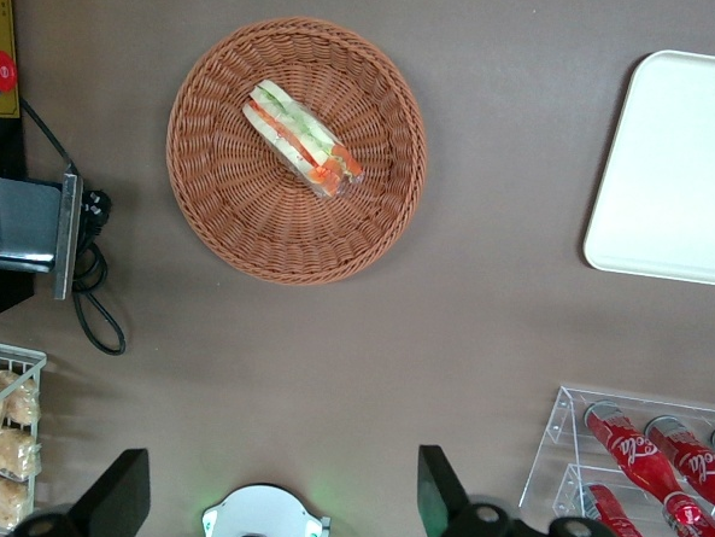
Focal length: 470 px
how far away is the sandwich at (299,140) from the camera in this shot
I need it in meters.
0.463 meters, roughly.
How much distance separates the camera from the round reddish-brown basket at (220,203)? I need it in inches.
It's about 22.5 inches away.
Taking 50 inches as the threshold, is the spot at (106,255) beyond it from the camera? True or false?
False.
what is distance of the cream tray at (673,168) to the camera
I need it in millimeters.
Around 582 millimeters.
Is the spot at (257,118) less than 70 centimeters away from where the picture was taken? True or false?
True.
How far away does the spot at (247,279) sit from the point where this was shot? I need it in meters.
It's 0.623 meters away.
